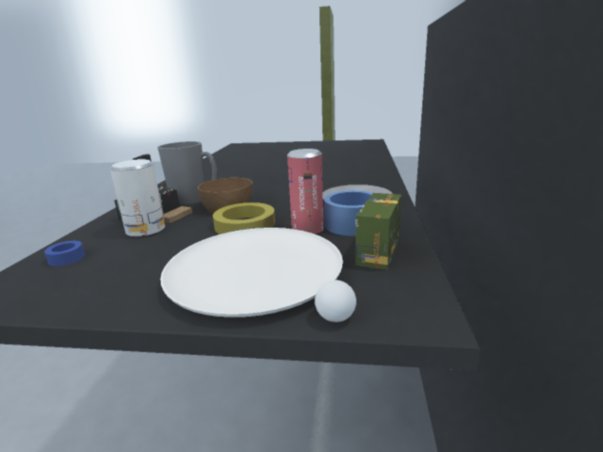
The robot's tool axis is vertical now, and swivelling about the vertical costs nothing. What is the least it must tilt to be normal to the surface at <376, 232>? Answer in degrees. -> 90
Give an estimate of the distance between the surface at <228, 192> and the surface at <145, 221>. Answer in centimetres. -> 15.5
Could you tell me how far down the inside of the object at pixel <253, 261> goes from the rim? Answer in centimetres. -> 1.4
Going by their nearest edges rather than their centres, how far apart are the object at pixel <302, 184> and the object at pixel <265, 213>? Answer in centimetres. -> 4.0
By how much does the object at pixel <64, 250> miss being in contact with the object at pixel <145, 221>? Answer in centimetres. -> 7.2
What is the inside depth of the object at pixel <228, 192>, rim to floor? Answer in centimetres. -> 4.7
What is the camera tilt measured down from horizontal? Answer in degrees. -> 22
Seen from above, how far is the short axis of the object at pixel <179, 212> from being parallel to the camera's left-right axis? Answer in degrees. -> 27
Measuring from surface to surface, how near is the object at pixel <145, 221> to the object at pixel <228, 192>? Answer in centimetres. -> 8.1
